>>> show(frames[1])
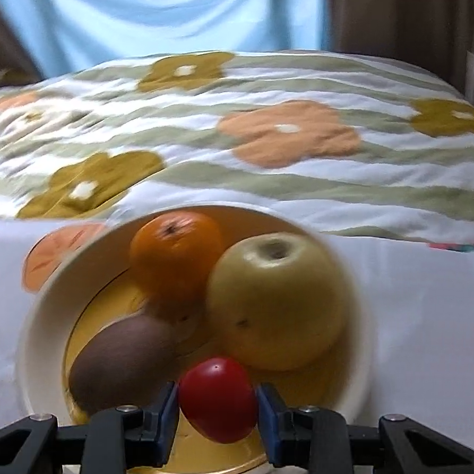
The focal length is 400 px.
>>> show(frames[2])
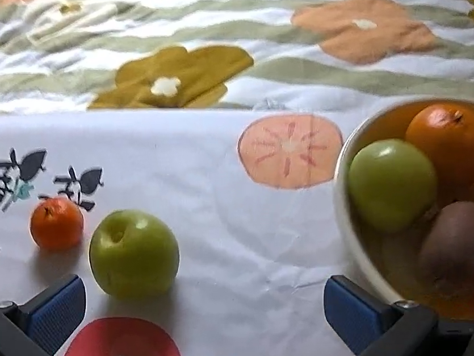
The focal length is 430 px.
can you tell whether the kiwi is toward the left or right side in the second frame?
Right

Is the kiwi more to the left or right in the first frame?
Left

